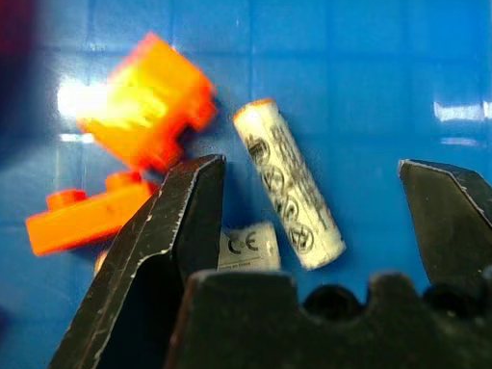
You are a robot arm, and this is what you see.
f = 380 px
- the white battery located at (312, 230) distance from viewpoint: 10.0 cm
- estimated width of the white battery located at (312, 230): 1.3 cm
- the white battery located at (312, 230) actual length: 4.7 cm
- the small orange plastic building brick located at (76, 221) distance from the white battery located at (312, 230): 5.8 cm
